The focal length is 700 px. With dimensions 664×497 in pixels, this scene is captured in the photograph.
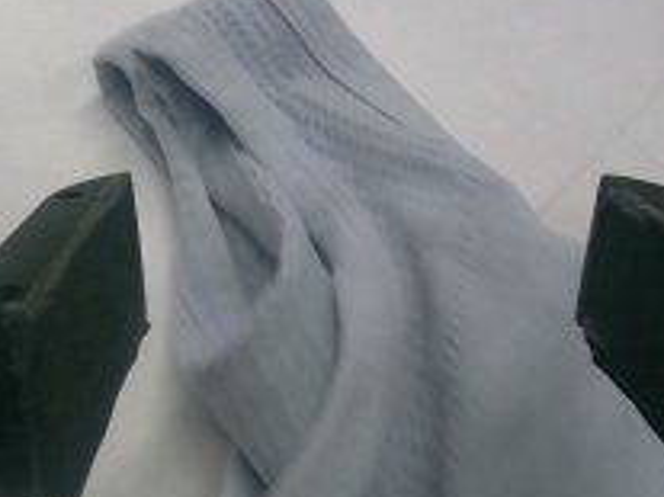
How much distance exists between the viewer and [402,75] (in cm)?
23.3

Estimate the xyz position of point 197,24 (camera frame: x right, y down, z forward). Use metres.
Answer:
(-0.037, -0.061, 0.192)

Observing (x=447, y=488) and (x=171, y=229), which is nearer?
(x=447, y=488)

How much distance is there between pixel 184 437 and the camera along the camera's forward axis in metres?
0.15

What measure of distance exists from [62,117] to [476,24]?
0.15 metres

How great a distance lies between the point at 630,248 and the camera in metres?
0.10

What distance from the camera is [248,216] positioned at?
0.563 ft

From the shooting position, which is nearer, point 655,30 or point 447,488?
point 447,488

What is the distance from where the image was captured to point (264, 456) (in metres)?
0.14

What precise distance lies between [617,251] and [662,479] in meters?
0.10

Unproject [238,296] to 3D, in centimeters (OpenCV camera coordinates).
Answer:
(-2.2, 1.2, 16.5)

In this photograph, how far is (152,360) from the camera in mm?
159

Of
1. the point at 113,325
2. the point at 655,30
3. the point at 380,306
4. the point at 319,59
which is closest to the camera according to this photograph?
the point at 113,325

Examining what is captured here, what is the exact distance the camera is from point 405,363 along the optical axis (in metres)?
0.15

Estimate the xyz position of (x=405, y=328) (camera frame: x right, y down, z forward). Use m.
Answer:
(0.016, 0.017, 0.148)

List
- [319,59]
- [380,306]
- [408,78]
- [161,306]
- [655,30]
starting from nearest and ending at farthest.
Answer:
[380,306] < [161,306] < [319,59] < [408,78] < [655,30]

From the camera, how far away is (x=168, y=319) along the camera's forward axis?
16.5 centimetres

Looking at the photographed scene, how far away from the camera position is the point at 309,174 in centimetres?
17.1

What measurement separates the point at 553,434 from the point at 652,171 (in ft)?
0.41

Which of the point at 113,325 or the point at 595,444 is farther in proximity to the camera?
the point at 595,444

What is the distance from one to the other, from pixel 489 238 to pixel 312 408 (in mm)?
59

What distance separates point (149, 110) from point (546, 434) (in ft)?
0.43

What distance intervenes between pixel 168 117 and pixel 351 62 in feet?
0.18
